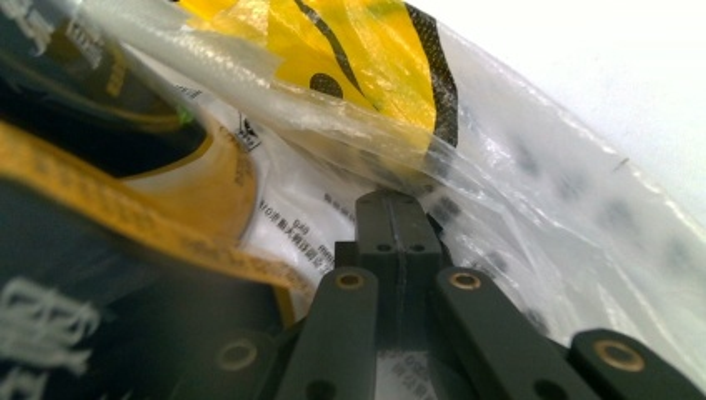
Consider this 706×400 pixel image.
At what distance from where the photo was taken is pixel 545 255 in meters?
0.10

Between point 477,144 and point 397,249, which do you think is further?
point 477,144

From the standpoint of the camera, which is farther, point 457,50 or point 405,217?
point 457,50

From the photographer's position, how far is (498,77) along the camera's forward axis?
10.8 centimetres

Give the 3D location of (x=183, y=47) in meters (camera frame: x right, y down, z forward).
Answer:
(-0.048, -0.044, 0.103)

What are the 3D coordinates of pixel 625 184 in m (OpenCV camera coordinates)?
(0.077, -0.004, 0.101)

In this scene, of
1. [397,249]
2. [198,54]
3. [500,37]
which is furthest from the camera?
[500,37]

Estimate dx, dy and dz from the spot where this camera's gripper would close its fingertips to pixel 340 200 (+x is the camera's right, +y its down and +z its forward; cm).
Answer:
(-1.3, -0.6, 0.0)

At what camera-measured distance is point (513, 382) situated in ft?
0.15

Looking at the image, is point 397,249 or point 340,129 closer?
point 397,249

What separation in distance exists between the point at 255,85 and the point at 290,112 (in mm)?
13

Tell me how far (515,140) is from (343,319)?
0.08m

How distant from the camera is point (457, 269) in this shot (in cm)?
7.5

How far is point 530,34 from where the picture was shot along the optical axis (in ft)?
0.44

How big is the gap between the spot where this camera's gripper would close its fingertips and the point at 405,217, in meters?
0.02

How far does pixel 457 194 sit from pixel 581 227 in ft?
0.11

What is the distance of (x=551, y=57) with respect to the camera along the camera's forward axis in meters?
0.13

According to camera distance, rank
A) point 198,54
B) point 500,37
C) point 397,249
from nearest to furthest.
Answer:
point 397,249
point 198,54
point 500,37

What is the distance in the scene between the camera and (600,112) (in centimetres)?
11.6

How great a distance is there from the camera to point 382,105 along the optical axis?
11.5cm

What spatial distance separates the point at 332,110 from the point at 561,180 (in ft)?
0.23

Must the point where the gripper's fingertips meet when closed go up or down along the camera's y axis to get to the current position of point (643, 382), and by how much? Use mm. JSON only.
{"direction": "down", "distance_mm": 19}

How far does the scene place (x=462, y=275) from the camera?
0.07 metres

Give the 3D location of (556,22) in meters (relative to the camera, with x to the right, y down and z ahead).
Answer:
(0.076, -0.066, 0.133)

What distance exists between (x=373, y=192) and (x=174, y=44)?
0.07m

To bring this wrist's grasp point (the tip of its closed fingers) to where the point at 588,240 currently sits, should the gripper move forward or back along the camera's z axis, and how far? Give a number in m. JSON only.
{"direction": "back", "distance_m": 0.020}

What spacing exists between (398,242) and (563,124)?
60 millimetres
